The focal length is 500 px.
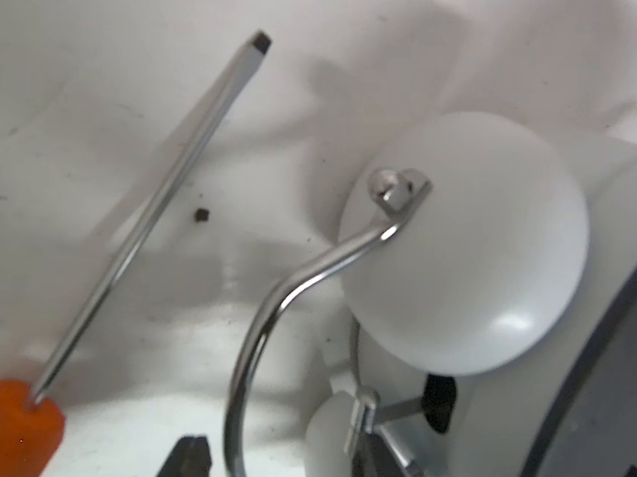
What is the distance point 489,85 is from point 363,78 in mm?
41

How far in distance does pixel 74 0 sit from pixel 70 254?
41 mm

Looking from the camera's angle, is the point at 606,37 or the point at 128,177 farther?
the point at 606,37

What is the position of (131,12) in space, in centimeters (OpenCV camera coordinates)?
(-3.0, -3.4, 7.5)

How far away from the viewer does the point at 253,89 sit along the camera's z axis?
93 millimetres

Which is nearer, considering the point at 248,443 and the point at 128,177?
the point at 128,177

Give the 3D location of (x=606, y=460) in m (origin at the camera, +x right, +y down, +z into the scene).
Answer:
(0.058, 0.042, 0.113)

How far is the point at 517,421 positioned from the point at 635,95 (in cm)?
13.1

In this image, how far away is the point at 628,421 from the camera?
0.366ft

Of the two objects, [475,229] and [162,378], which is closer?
[475,229]

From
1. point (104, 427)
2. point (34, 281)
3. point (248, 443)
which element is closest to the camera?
point (34, 281)

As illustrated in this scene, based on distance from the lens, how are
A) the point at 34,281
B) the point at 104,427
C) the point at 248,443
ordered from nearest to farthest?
the point at 34,281
the point at 104,427
the point at 248,443

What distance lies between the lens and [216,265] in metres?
0.10

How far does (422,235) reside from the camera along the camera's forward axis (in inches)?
3.59

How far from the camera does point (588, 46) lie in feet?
0.48

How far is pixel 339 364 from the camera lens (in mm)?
142

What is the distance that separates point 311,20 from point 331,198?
1.50 inches

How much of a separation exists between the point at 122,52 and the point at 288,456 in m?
0.11

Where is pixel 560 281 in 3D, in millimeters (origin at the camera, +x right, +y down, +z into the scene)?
(39, 6, 87)

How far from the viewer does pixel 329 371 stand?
0.14 m

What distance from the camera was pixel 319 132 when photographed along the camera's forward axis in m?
0.10

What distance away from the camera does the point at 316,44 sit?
9.5cm
